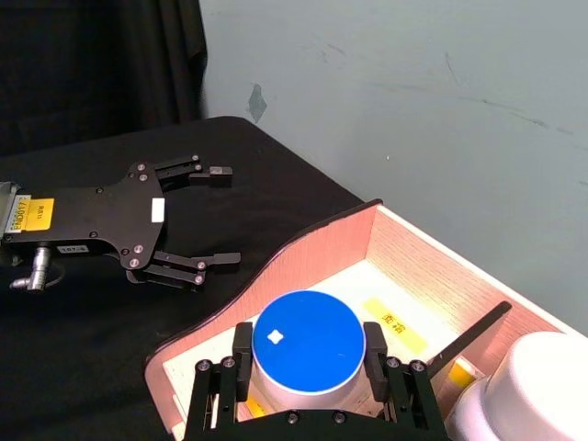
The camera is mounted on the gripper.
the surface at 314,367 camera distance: 14 centimeters
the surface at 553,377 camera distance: 10 centimeters
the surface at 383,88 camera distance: 44 centimeters
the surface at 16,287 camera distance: 22 centimeters
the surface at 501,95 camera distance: 33 centimeters
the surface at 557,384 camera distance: 10 centimeters
